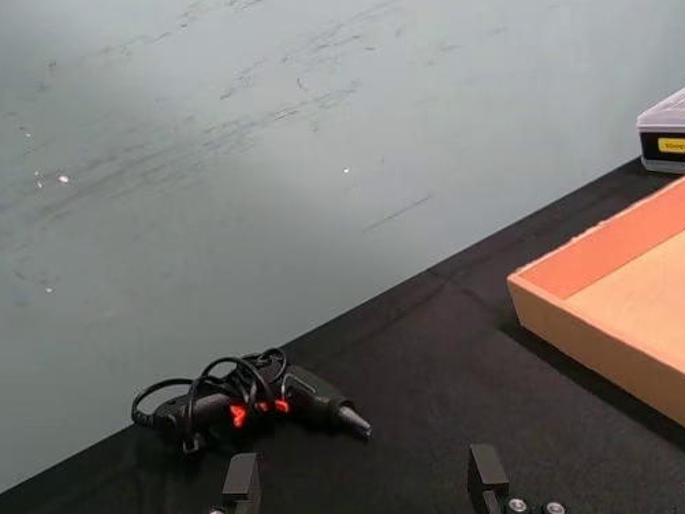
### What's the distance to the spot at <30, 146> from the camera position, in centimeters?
60.8

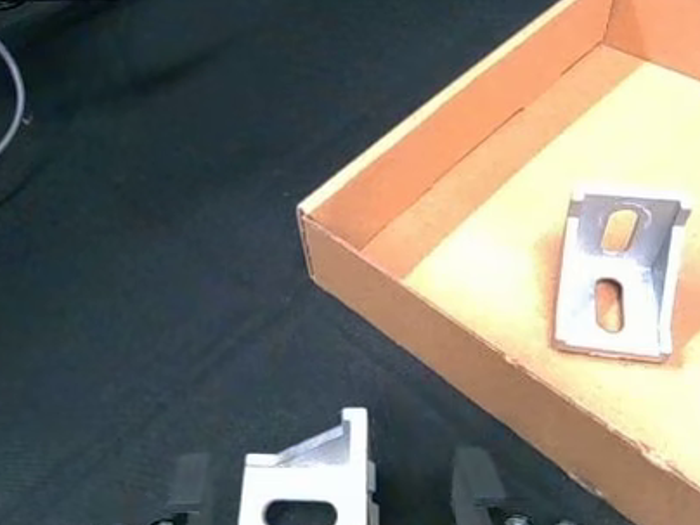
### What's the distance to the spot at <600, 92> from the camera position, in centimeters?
32.1

